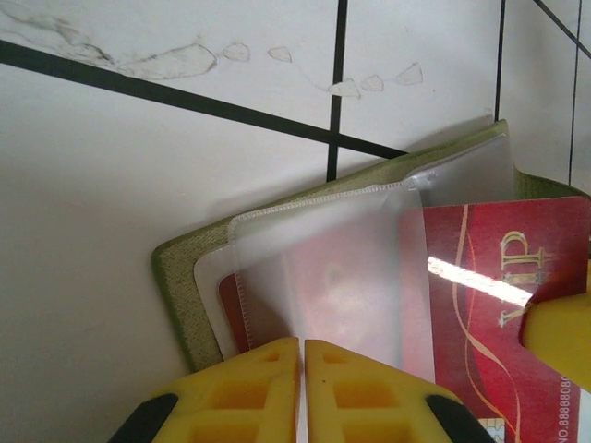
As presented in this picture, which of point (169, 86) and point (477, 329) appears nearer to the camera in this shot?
point (169, 86)

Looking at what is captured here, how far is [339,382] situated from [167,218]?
50 millimetres

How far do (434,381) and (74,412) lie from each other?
99mm

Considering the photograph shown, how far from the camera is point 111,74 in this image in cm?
7.2

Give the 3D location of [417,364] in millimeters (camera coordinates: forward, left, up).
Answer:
(116, -40, -45)

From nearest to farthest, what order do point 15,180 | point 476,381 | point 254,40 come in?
point 15,180
point 254,40
point 476,381

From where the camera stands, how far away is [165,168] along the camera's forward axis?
0.261 ft

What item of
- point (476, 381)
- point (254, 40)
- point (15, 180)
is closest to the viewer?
point (15, 180)

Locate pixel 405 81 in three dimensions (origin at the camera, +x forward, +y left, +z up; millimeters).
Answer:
(128, -39, 50)

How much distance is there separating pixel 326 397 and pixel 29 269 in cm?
5.8

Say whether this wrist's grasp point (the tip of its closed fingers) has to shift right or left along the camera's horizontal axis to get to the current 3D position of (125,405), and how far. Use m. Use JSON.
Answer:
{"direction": "left", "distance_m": 0.037}

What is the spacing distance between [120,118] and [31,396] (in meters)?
0.055

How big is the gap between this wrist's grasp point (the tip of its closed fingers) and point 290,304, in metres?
0.014

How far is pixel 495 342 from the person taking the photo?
4.39 inches

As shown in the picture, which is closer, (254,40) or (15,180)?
(15,180)

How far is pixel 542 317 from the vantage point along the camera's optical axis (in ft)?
0.348

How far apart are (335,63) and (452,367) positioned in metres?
0.100

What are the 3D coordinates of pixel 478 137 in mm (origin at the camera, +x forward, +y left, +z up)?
(148, -75, 35)

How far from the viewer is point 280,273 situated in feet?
0.305

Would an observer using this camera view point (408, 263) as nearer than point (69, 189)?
No

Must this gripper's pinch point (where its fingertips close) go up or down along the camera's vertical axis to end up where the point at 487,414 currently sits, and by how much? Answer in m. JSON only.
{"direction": "down", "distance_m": 0.026}

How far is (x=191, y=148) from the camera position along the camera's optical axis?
8.3 cm

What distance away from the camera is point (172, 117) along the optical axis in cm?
8.0

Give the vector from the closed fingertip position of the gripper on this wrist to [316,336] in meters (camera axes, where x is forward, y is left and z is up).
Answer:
(0.006, -0.005, 0.003)

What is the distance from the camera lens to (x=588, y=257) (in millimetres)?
108

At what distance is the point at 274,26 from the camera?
3.73 inches

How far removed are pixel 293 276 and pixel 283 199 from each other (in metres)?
0.020
